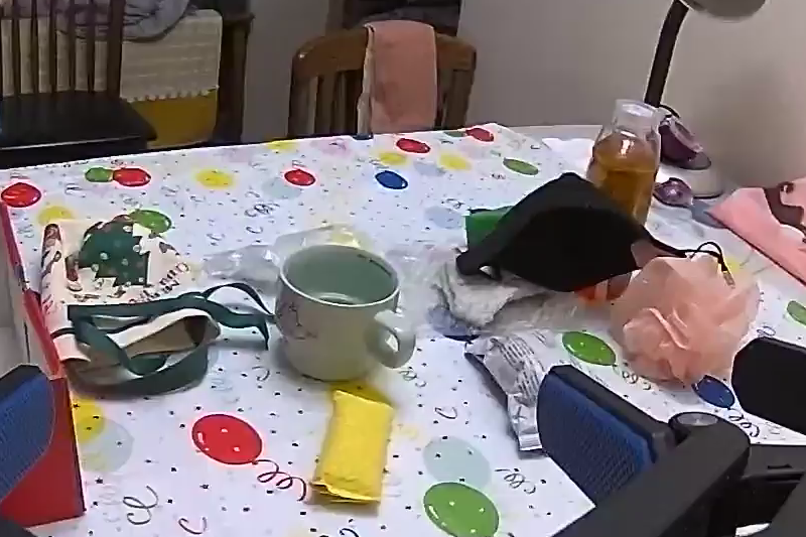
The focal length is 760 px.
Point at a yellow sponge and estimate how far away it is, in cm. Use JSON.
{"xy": [353, 446], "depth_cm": 44.3}
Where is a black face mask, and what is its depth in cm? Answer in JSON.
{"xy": [565, 239], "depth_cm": 59.9}
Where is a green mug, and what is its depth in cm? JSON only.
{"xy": [340, 312], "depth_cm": 48.9}
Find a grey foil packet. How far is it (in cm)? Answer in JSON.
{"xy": [511, 378], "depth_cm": 50.2}
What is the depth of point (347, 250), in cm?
55.9
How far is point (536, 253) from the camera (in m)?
0.609
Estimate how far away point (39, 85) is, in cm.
198.6
